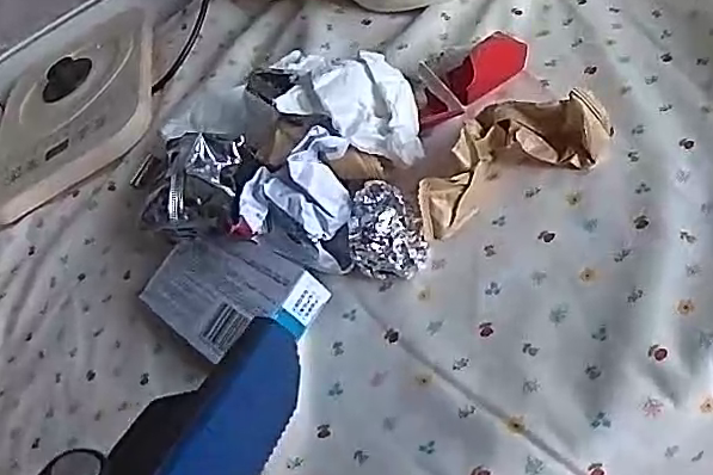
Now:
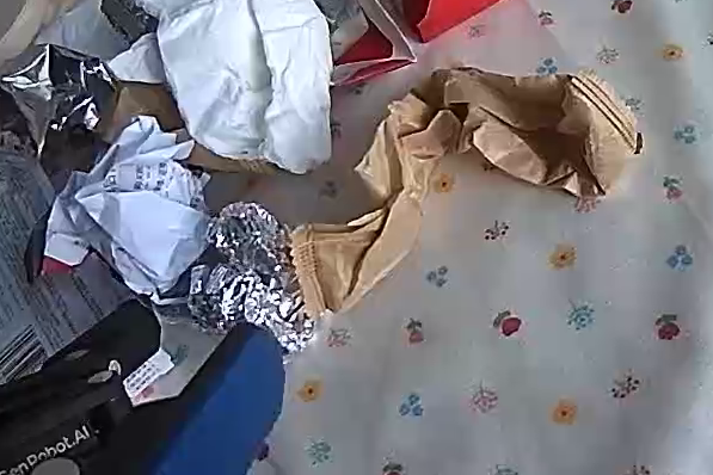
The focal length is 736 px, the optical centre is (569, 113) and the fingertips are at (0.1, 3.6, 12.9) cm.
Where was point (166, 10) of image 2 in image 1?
[315, 70]
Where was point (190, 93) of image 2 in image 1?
[340, 114]
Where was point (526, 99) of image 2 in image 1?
[541, 116]
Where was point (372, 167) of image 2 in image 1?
[461, 150]
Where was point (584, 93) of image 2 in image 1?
[580, 102]
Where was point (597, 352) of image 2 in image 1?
[602, 241]
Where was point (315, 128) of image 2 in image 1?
[415, 139]
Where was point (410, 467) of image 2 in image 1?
[496, 322]
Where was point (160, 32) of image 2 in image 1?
[315, 81]
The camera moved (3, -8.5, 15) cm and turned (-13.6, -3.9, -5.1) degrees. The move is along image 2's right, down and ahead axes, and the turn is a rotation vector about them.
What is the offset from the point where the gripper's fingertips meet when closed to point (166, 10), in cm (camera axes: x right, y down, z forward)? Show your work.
In image 1: (315, 70)
Lens distortion: too large to triangulate
Depth: about 22.0 cm
Right of the camera: about -13.6 cm
Down from the camera: about -3.5 cm
Offset = (right, down, depth) - fingertips = (-13.6, -3.5, 22.0) - (0.1, 3.6, 12.9) = (-13.7, -7.1, 9.1) cm
Is that point where the fingertips would close? no
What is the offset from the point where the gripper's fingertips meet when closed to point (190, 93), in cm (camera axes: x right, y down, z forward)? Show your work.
In image 1: (340, 114)
Lens distortion: too large to triangulate
Depth: about 21.1 cm
Right of the camera: about -12.0 cm
Down from the camera: about -0.6 cm
Offset = (right, down, depth) - fingertips = (-12.0, -0.6, 21.1) - (0.1, 3.6, 12.9) = (-12.1, -4.2, 8.2) cm
Is that point where the fingertips would close? no
